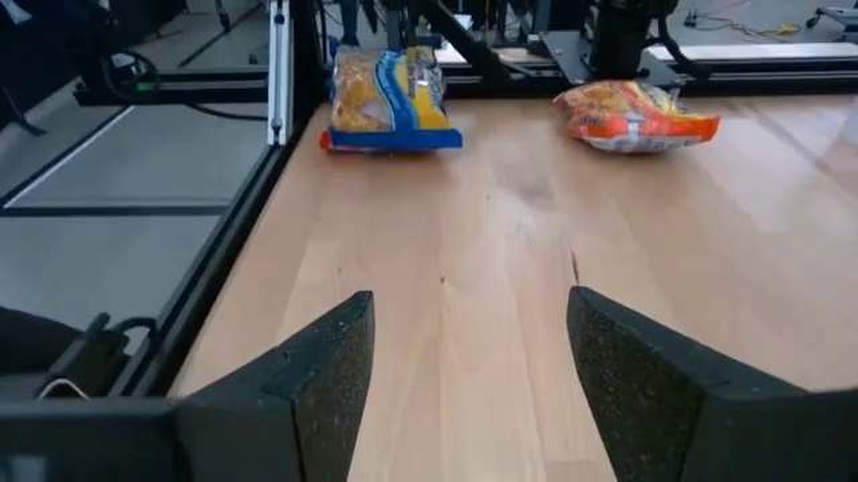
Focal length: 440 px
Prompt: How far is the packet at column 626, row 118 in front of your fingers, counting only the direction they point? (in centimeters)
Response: Along the tool axis, the packet at column 626, row 118 sits beyond the tool tip by 29.6 centimeters.

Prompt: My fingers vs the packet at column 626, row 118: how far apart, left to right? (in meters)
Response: The left/right displacement of the packet at column 626, row 118 relative to the tool tip is 0.162 meters to the right.

